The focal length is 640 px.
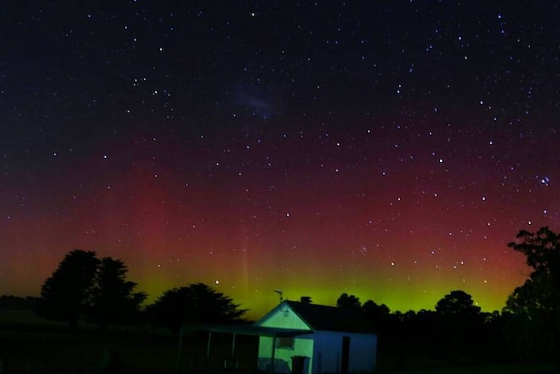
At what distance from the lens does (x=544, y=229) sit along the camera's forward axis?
4871 centimetres

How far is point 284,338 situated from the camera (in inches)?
1391

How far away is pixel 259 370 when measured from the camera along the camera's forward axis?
114 ft

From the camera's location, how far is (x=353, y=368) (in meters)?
36.1

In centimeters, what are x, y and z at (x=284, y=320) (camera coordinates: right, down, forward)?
(27, 761, 3602)

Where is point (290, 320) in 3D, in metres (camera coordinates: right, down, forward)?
(0.61, 7.52, 35.60)

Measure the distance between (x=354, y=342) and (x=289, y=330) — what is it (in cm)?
506

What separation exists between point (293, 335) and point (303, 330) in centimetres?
72

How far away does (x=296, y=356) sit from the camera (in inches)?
1321

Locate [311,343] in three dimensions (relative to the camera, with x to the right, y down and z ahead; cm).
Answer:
(168, 839, 3379)

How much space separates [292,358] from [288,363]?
4.06 feet

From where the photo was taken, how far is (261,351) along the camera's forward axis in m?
36.6

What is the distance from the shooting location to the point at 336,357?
3512 centimetres

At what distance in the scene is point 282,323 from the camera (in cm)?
3611

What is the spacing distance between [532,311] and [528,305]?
2.03ft

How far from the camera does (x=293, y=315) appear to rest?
35483 millimetres
